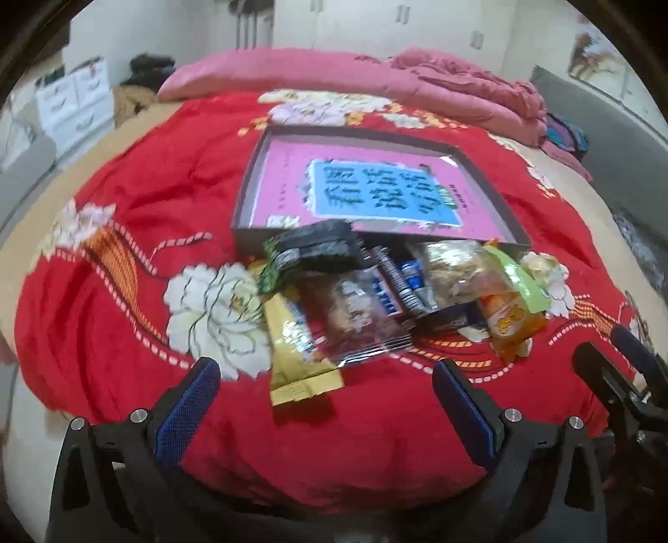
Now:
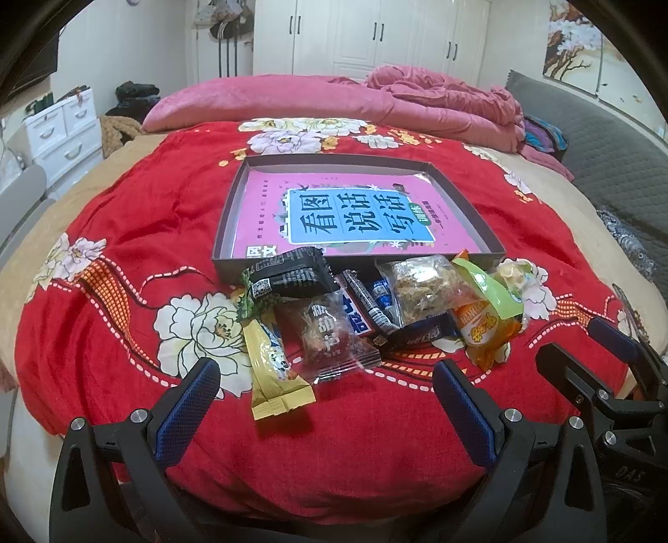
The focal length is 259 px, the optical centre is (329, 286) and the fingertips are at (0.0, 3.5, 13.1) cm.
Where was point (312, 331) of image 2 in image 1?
[340, 310]
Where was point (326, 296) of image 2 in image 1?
[356, 273]
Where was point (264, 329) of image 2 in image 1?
[289, 304]
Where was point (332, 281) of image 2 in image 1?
[363, 257]
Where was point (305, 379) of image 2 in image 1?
[332, 363]
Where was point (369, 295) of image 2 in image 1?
[401, 275]
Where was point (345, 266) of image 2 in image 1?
[376, 242]
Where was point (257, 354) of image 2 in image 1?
[280, 332]
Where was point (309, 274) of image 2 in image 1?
[340, 248]
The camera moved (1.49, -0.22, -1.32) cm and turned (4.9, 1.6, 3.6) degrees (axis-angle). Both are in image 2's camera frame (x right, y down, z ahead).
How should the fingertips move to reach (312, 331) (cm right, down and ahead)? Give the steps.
Same point in image 1: (340, 310)
Lens distortion: small
With the camera's turn undone = (340, 310) rotated by (-4.9, -1.6, -3.6) degrees = (335, 332)
Parallax in x = 335 - 312 = 23 px
Pixels from centre = 335 - 329 = 6 px
Depth = (focal length × move right - pixels from centre × move ahead) / parallax = (259 × 1.49 - 6 × (-1.32)) / 23 = (385.91 - (-7.92)) / 23 = 393.83 / 23 = 17.1 cm
Right of the camera = (x - centre x) × depth / focal length = (312 - 329) × 17.1 / 259 = -1.1 cm
Down from the camera = (y - centre y) × depth / focal length = (331 - 286) × 17.1 / 259 = 3.0 cm
From the fingertips = (right, down, depth) - fingertips = (-1.1, 3.0, 17.1) - (0.0, 3.5, 13.1) = (-1.1, -0.5, 4.0) cm
Would the fingertips close on that exact spot? no
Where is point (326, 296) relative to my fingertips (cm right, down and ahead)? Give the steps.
Same point in image 1: (356, 273)
Lens distortion: small
With the camera's turn undone = (356, 273) rotated by (-4.9, -1.6, -3.6) degrees = (349, 294)
Parallax in x = 349 - 326 = 23 px
Pixels from centre = 349 - 329 = 20 px
Depth = (focal length × move right - pixels from centre × move ahead) / parallax = (259 × 1.49 - 20 × (-1.32)) / 23 = (385.91 - (-26.4)) / 23 = 412.31 / 23 = 17.9 cm
Right of the camera = (x - centre x) × depth / focal length = (326 - 329) × 17.9 / 259 = -0.2 cm
Down from the camera = (y - centre y) × depth / focal length = (296 - 286) × 17.9 / 259 = 0.7 cm
From the fingertips = (right, down, depth) - fingertips = (-0.2, 0.7, 17.9) - (0.0, 3.5, 13.1) = (-0.2, -2.8, 4.8) cm
Would the fingertips close on that exact spot? no
